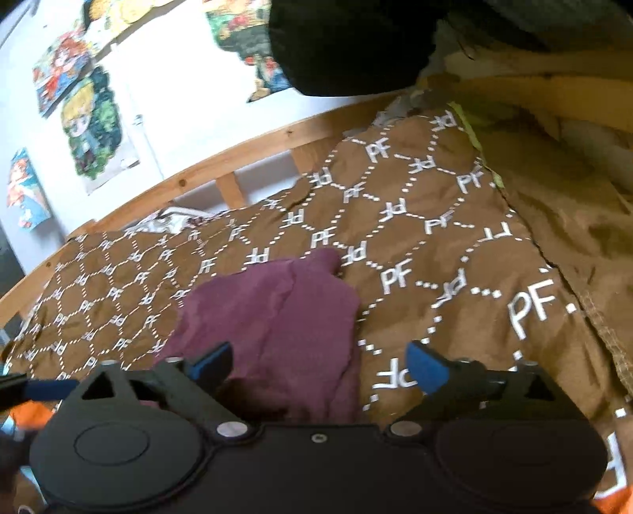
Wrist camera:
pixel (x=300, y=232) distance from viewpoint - 17 in
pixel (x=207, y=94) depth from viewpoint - 24 in
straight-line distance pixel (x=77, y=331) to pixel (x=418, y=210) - 25 in
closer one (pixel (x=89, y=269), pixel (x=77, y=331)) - pixel (x=77, y=331)
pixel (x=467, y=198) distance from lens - 11 in
